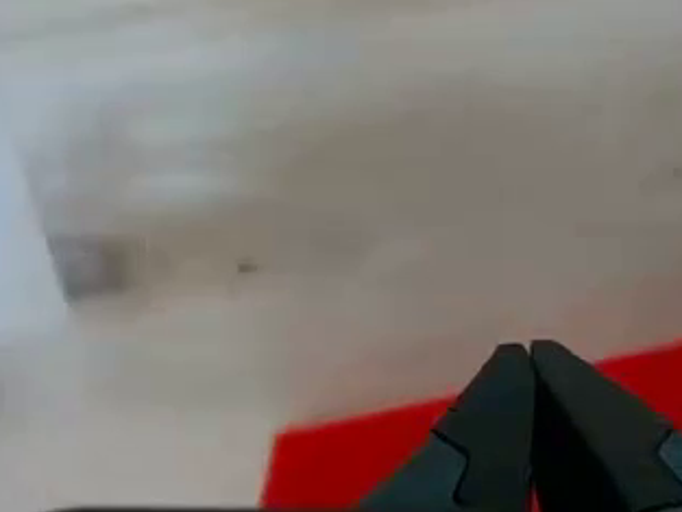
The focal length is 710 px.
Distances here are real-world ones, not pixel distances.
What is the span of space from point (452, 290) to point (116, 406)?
63 millimetres

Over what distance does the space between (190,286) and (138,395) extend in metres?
0.022

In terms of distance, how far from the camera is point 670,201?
122mm

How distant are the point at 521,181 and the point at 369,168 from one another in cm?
2.7

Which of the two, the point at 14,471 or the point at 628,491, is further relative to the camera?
the point at 14,471

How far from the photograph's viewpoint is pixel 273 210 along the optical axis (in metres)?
0.124

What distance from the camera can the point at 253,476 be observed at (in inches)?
5.43

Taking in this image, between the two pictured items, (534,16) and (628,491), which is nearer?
(628,491)

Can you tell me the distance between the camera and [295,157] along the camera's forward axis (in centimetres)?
12.1

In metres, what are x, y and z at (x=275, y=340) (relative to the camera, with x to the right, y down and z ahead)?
(-0.011, 0.015, 0.130)

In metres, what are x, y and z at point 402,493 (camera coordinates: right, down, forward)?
(0.005, 0.021, 0.062)

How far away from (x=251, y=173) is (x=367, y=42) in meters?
0.029

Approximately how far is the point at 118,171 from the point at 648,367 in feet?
0.334

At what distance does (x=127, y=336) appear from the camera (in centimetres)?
12.9

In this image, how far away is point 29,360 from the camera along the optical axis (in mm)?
130

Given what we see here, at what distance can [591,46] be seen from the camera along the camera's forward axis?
11.5 cm

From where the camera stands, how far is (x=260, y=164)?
121 mm

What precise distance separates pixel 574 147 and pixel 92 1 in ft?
0.262

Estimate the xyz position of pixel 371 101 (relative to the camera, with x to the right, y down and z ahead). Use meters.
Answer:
(0.005, -0.026, 0.118)

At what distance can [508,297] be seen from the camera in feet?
0.421
